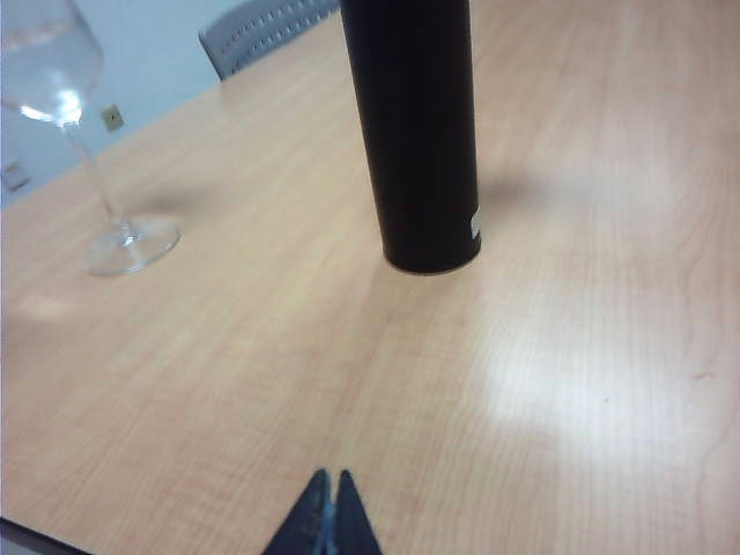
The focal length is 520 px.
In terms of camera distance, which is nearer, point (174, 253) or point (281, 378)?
point (281, 378)

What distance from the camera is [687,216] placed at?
1.075 ft

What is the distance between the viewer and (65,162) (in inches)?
83.47

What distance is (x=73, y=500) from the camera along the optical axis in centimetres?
23.6

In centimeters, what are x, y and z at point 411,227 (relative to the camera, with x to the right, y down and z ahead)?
(2.0, -2.9, 31.1)

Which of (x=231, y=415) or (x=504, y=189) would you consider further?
(x=504, y=189)

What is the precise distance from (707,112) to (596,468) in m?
0.37

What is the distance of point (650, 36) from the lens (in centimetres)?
62.8

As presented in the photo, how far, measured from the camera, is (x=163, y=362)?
30.2cm

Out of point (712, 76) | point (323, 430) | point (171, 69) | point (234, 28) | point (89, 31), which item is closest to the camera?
point (323, 430)

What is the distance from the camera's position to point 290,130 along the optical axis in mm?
580

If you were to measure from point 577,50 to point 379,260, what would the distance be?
45.1 cm

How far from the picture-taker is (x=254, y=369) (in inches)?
11.19

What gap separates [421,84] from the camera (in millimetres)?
258

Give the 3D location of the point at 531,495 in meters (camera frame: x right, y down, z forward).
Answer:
(0.059, 0.084, 0.202)

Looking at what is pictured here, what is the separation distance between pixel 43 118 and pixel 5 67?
4.2 centimetres

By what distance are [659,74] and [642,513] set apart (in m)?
0.48

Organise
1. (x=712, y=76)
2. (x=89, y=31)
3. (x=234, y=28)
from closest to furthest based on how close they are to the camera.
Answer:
1. (x=89, y=31)
2. (x=712, y=76)
3. (x=234, y=28)

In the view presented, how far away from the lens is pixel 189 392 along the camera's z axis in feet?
0.92

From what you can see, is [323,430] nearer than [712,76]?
Yes

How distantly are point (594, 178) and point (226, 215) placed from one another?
0.29m

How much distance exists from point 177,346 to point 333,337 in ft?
0.31

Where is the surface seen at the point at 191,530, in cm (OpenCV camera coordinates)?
(-7.5, 10.4, 21.5)
